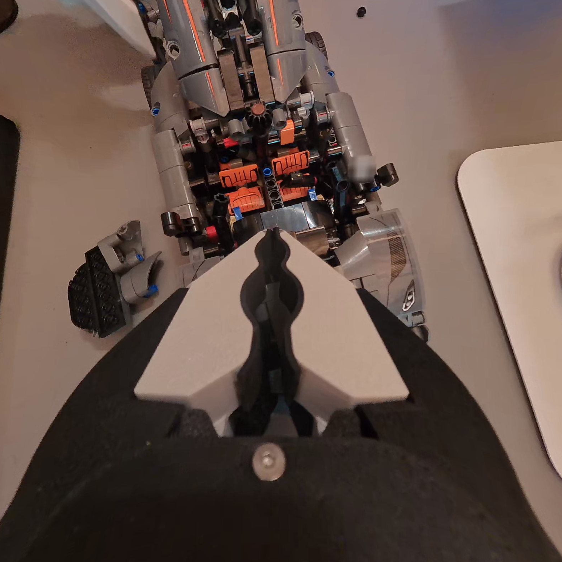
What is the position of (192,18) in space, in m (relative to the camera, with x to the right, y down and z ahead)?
(-0.042, -0.124, 0.126)

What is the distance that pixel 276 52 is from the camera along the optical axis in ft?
0.441

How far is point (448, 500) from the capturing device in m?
0.048

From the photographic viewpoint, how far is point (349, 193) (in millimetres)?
158

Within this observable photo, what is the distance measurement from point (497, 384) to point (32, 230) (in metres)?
0.326

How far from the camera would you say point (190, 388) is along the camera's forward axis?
0.216 ft

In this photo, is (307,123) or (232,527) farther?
(307,123)

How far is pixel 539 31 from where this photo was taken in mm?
245

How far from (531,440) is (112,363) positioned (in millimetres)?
227

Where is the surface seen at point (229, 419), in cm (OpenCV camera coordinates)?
(-2.7, 7.1, 15.3)

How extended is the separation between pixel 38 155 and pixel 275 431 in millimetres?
265

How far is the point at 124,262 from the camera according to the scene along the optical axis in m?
0.183

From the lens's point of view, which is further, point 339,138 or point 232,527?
point 339,138

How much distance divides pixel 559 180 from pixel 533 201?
2.8cm

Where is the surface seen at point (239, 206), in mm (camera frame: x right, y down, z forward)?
(-25, -44, 166)

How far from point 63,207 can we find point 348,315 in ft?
0.734

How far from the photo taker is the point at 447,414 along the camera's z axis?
0.064 m

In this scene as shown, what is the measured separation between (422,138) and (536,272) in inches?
4.88

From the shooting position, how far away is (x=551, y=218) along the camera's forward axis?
20.5 cm

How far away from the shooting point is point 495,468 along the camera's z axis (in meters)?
0.056

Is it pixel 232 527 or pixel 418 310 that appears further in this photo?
pixel 418 310
